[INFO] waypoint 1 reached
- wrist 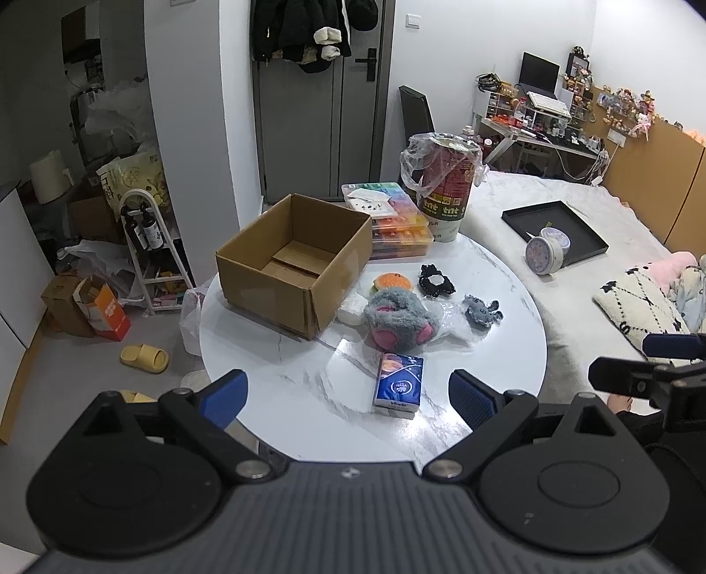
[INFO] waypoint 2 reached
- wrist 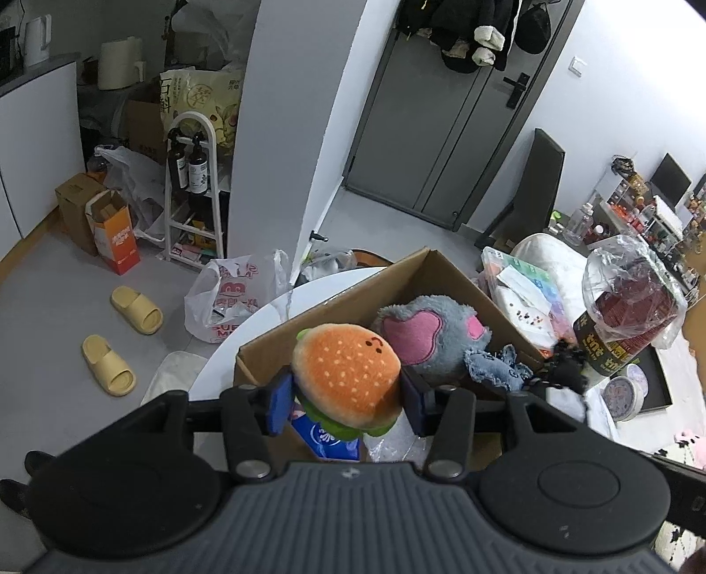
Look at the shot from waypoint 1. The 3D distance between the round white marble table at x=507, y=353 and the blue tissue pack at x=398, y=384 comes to 19.3cm.
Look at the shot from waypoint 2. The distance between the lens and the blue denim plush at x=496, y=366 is 22.2cm.
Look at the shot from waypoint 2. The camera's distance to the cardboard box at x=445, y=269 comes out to 28.5cm.
